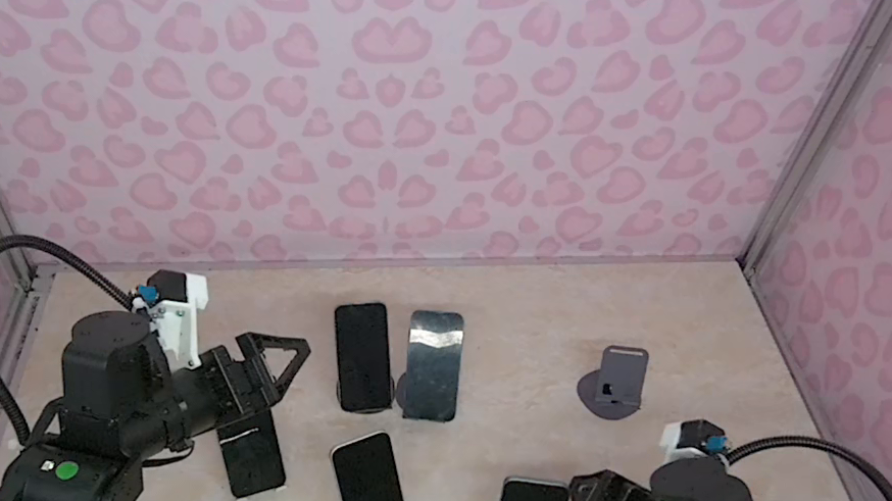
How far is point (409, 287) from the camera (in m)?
1.212
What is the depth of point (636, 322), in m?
1.157
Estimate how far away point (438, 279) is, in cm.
121.5
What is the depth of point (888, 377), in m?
0.989
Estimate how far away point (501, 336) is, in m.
1.145
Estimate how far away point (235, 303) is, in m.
1.188
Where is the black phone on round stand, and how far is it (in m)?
(366, 470), 0.837 m
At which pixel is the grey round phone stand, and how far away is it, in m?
(614, 391), 1.027 m
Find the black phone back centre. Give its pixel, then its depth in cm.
(362, 334), 99.5 cm
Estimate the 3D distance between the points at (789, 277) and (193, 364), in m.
0.996
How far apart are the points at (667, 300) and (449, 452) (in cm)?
45.8
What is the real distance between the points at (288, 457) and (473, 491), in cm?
24.4
